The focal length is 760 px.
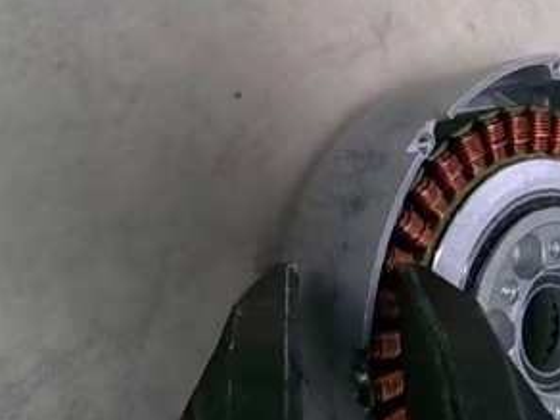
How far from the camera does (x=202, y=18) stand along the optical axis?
4.33 inches

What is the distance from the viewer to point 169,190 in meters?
0.106

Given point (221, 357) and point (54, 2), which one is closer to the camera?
point (221, 357)

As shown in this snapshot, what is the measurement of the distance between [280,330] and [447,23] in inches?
3.39

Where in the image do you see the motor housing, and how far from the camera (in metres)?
(532,317), 0.121 metres

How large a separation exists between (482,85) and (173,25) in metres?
0.046

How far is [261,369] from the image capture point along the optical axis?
3.03 inches

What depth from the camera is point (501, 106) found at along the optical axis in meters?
0.118

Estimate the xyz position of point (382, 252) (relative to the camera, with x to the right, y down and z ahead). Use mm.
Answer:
(14, 6, 103)

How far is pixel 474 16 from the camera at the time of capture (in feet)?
0.493

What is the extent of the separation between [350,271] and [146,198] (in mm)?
30

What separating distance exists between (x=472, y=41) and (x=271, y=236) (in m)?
0.064

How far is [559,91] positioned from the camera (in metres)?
0.127

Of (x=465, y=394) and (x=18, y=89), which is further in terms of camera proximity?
(x=18, y=89)

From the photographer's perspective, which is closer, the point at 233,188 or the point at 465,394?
the point at 465,394

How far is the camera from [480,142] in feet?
0.361

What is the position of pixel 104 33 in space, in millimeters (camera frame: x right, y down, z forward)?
(-24, -24, 102)

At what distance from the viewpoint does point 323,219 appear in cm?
11.2
